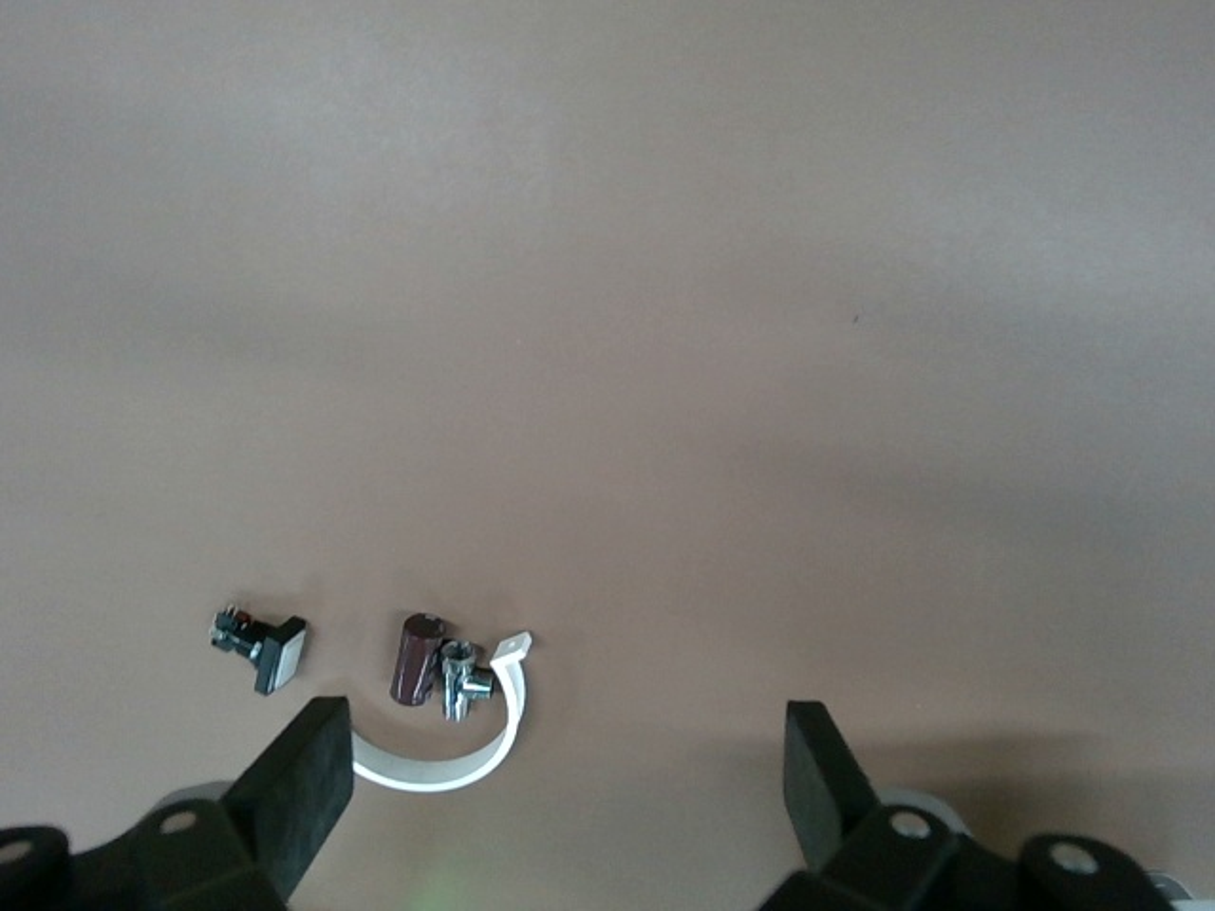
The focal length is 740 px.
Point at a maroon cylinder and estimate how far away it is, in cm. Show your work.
Pixel: (424, 631)
Endpoints: (406, 704), (427, 614)
Size in pixels = √((427 − 406)² + (704 − 614)²) = 92 px
Real size ≈ 6.7 cm
Depth = focal length × real size ÷ size in pixels = 740 × 6.7 ÷ 92 = 53.9 cm
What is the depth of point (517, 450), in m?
0.48
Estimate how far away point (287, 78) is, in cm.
41.7
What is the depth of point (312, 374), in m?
0.48
